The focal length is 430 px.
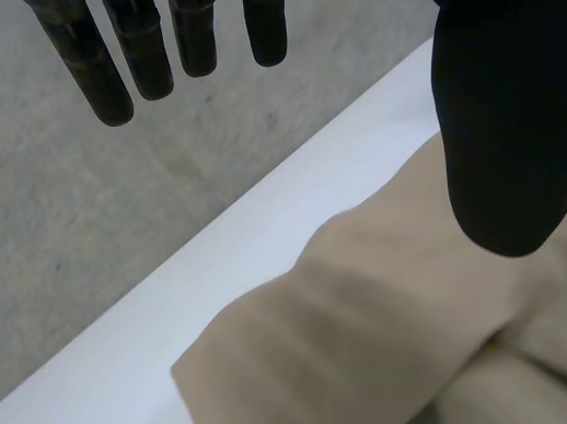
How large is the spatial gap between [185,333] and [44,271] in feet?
0.95

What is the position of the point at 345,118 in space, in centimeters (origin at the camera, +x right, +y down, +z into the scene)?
(11.3, -17.2, 78.6)

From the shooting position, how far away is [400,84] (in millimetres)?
771

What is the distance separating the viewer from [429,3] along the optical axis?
91.9 centimetres

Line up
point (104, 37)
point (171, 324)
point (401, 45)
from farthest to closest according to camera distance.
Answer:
point (401, 45), point (104, 37), point (171, 324)

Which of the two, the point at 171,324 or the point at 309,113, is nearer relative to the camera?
the point at 171,324

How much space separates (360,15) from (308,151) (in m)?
0.31

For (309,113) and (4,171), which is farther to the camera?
(309,113)

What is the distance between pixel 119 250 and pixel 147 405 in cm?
32.0

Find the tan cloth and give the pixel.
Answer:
[379, 324]

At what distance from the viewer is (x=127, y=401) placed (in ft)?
1.39

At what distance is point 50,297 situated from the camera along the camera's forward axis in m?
0.63

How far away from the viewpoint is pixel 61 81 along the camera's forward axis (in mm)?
599

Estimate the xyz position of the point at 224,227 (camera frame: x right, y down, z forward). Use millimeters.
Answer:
(-91, 24, 668)

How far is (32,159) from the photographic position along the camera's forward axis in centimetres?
59.3

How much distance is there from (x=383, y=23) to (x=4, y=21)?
2.199 feet

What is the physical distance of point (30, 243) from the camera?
0.60 m

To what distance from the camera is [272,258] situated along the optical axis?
0.50 metres
